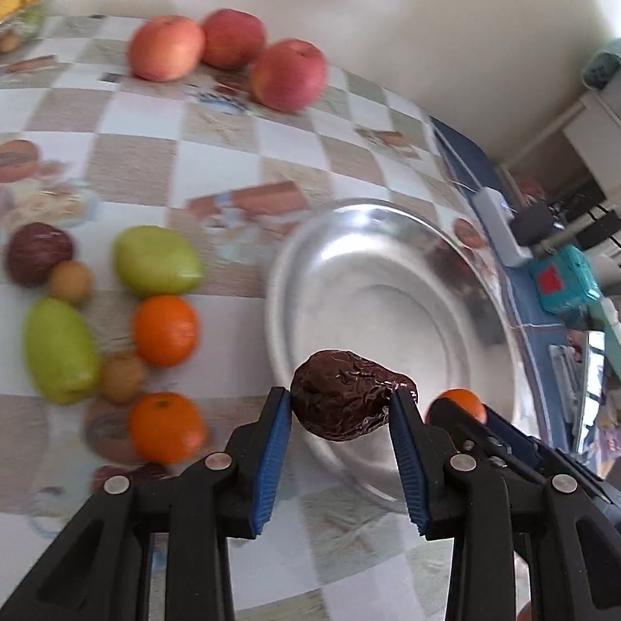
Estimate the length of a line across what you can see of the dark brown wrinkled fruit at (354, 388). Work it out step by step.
True size ≈ 3.2 cm
Edge pixels: (332, 440), (367, 359)
Apparent size = √((367 − 332)² + (440 − 359)²) = 88 px
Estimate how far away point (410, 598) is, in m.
0.171
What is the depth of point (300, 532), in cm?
16.5
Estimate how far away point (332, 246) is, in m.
0.249
